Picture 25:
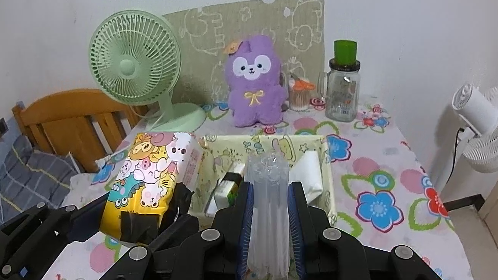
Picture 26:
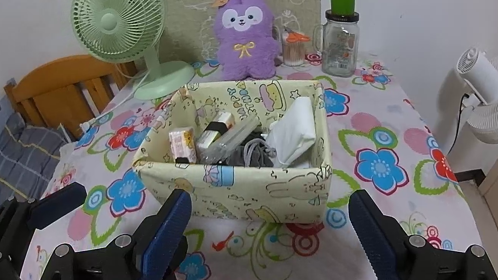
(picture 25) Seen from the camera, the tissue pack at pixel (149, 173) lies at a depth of 4.8 in.
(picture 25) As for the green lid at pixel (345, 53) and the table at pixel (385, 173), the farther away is the green lid.
